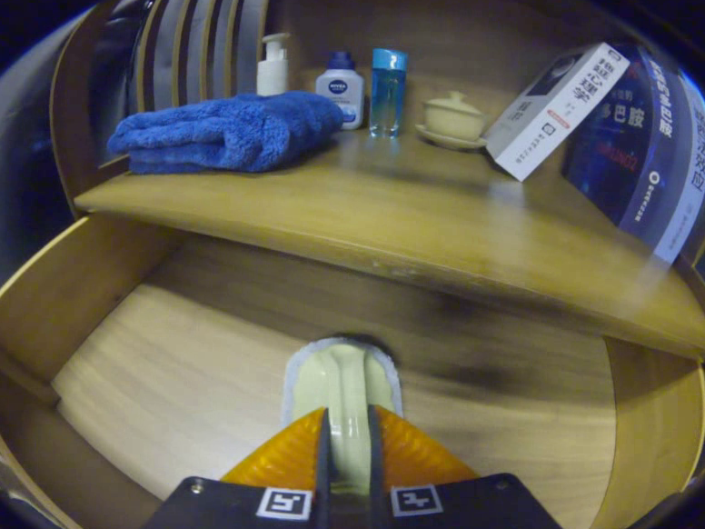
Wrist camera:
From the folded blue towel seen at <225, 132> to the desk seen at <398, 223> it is 12 cm.
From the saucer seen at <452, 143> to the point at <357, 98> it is 13 cm.
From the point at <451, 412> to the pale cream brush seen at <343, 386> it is 9 cm.
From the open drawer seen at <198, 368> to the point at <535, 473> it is 26 cm.
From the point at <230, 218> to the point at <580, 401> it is 29 cm.
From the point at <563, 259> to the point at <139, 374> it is 30 cm.
